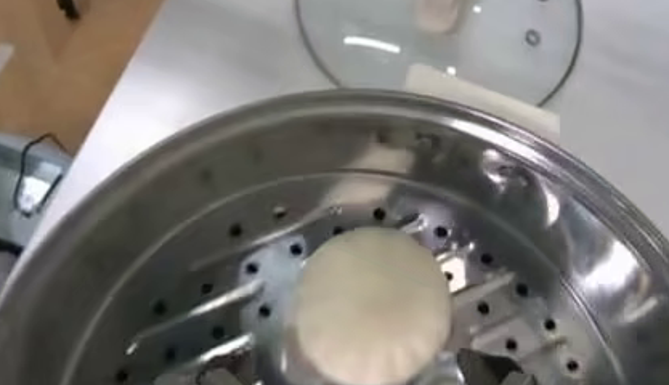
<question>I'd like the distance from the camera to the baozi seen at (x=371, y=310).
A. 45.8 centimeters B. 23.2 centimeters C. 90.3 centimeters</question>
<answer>B</answer>
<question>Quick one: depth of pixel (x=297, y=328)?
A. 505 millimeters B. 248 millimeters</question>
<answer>B</answer>
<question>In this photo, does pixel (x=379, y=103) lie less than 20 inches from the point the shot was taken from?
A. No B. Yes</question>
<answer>B</answer>
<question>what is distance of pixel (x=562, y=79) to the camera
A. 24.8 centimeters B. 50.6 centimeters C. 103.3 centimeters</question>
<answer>B</answer>
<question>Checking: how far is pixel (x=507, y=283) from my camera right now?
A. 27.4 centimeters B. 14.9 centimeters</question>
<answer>A</answer>
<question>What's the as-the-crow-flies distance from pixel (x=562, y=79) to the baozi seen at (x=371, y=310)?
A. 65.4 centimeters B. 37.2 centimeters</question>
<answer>B</answer>
